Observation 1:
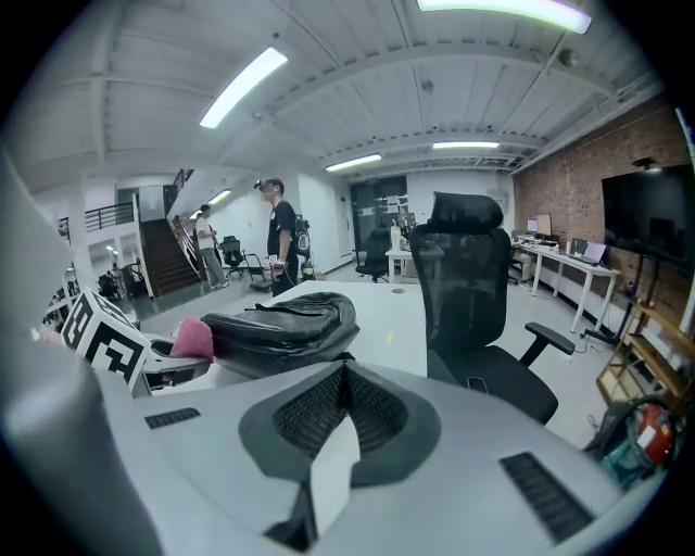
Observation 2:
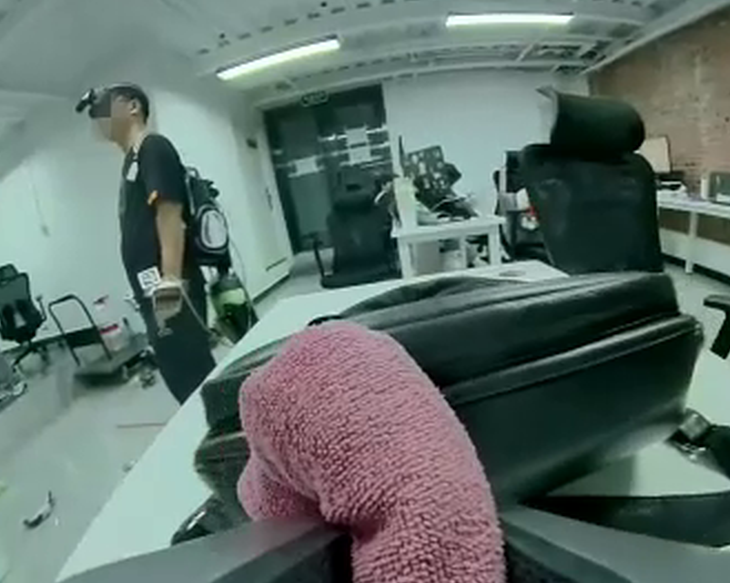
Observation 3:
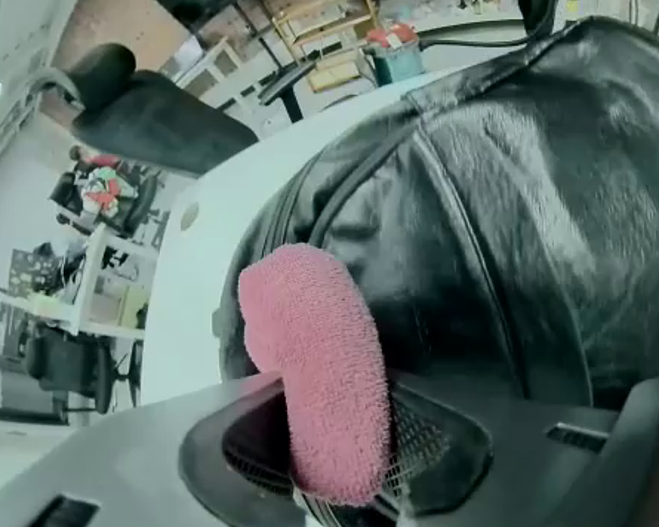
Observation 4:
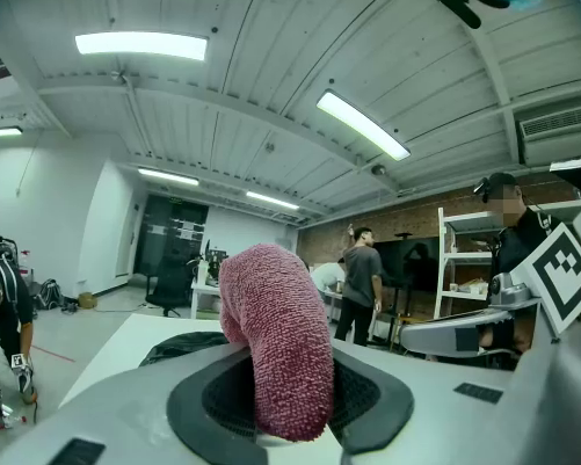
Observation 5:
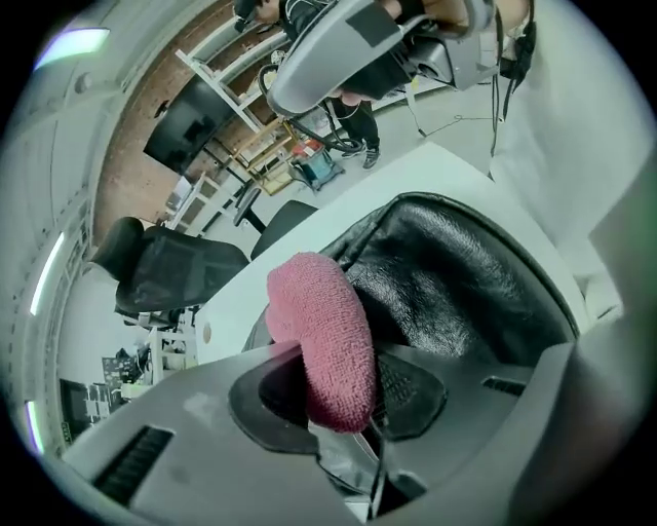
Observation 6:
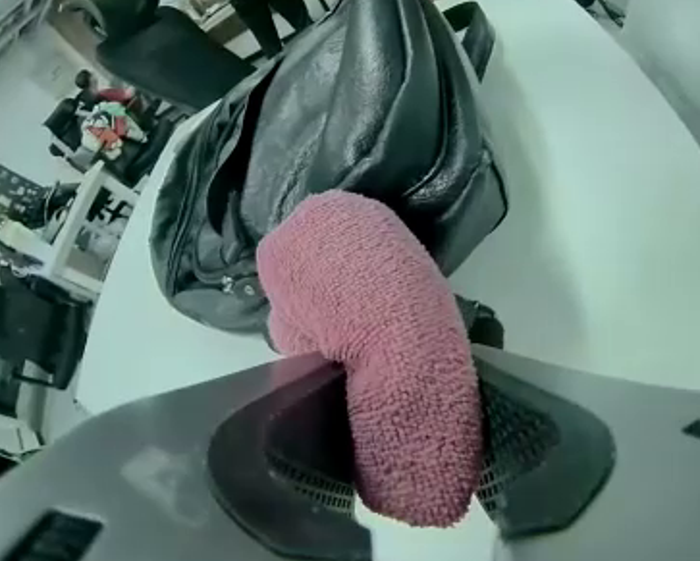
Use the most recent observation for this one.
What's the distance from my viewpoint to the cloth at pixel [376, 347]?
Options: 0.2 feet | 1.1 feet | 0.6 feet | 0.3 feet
0.3 feet
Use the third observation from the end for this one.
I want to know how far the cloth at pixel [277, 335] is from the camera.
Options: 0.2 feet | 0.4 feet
0.2 feet
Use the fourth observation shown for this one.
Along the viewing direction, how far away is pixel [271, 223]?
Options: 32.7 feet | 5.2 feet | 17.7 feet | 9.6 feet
17.7 feet
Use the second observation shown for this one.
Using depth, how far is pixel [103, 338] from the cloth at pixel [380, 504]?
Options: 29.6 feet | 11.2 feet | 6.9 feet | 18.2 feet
11.2 feet
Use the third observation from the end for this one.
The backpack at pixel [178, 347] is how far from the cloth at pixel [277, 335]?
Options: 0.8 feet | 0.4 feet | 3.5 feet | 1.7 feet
1.7 feet
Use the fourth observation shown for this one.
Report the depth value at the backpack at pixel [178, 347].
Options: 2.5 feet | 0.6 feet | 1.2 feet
1.2 feet
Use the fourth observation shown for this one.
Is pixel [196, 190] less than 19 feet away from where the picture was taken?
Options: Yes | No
Yes
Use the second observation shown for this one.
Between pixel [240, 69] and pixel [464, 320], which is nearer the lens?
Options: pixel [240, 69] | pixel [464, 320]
pixel [464, 320]
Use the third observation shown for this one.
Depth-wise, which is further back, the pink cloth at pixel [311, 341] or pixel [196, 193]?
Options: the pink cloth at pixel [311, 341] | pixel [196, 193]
pixel [196, 193]
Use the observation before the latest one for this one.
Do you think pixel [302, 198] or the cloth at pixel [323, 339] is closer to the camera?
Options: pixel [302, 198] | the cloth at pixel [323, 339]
the cloth at pixel [323, 339]
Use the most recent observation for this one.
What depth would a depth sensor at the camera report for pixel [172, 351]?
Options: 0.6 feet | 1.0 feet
1.0 feet
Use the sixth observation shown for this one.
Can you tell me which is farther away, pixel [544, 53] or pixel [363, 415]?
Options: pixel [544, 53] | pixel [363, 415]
pixel [544, 53]
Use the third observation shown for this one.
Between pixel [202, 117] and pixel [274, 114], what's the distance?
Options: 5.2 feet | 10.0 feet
5.2 feet
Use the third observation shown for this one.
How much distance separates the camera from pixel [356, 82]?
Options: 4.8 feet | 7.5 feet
4.8 feet
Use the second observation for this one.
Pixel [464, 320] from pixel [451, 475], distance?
0.2 feet
